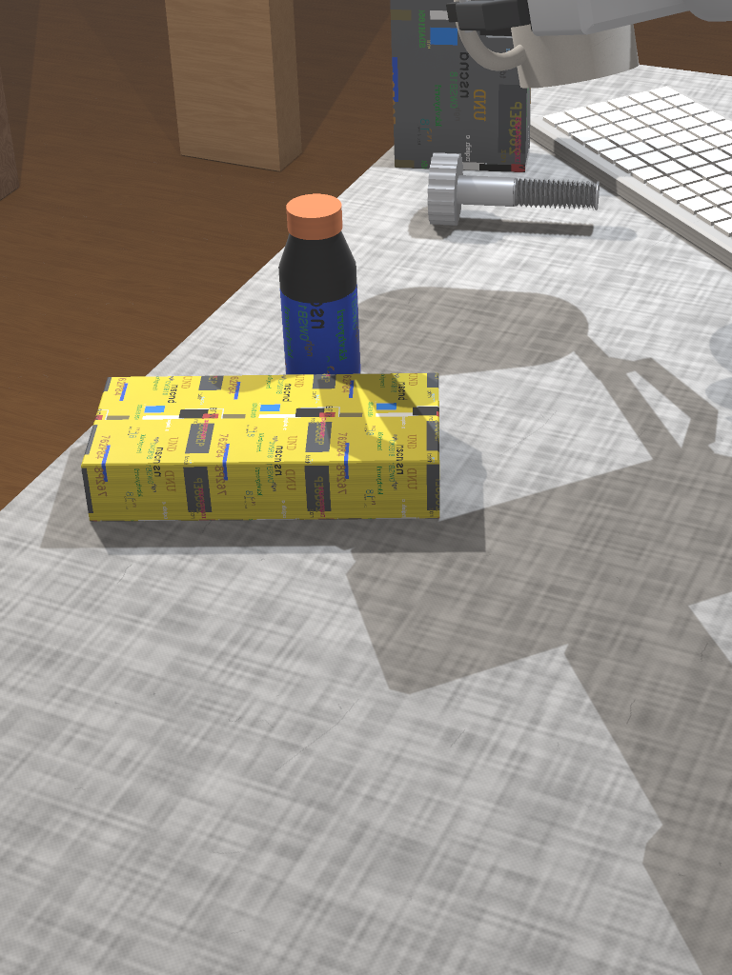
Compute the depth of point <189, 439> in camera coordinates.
89.2 centimeters.
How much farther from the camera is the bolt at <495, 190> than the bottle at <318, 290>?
21.2 centimeters.
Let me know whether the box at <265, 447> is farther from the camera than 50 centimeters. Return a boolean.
True
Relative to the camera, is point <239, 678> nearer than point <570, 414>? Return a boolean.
True
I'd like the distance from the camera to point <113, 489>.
88.5 centimeters.
